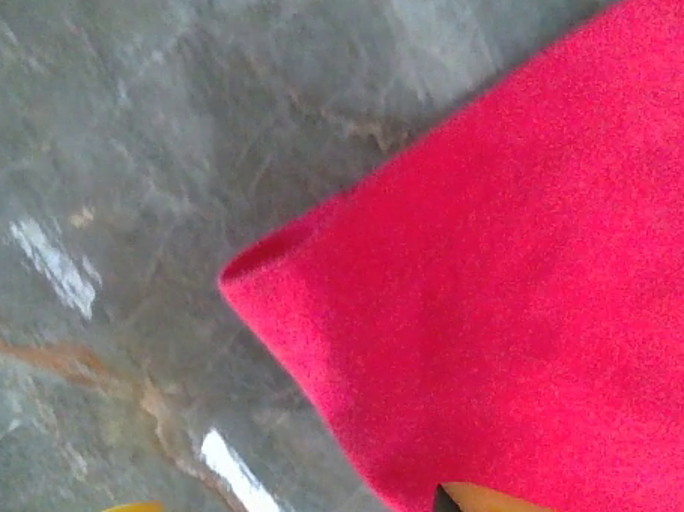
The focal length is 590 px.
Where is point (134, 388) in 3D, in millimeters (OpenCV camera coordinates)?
(-36, 23, 98)

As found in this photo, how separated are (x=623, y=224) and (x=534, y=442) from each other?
0.040 meters

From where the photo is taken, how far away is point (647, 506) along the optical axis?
4.34 inches

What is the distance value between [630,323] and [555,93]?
40 mm

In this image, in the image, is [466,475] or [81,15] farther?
[466,475]

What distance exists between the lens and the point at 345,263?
9.4 centimetres

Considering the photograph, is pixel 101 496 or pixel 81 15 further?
pixel 101 496

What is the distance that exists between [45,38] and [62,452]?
69 millimetres

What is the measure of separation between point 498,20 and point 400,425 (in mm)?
65

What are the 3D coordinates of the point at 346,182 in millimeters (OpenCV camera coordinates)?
(1, -11, 92)

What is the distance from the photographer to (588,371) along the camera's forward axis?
102 mm

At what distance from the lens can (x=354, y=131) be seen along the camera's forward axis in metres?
0.090

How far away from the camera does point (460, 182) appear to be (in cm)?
9.3

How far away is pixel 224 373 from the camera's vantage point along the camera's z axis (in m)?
0.099

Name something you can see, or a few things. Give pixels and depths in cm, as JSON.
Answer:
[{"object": "cloth", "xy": [268, 269], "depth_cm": 9.2}]

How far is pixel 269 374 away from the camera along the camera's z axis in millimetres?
99

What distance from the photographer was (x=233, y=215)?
0.301 ft
